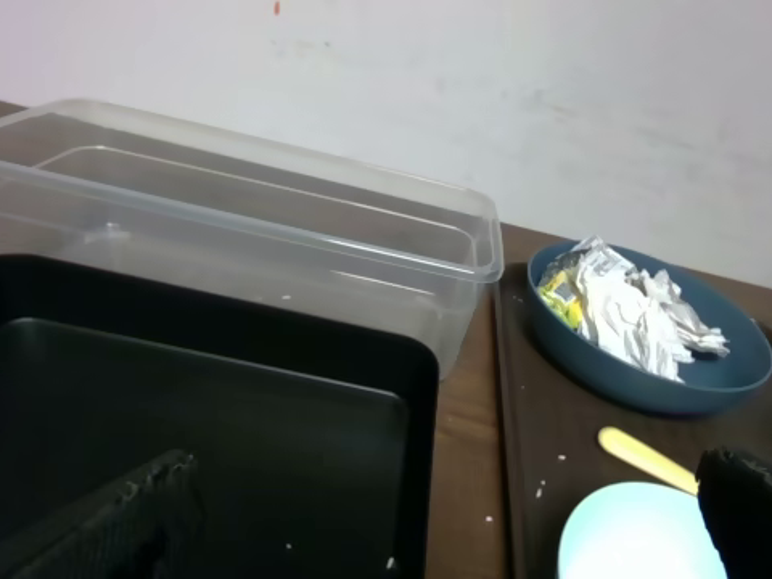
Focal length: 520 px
### If the plate at (634, 533) had to be moved to sit on the centre marker, should it go right or left?
left

### Which thirds line would the black tray at (102, 369) have to cross the centre of the frame to reach: right or left?
right

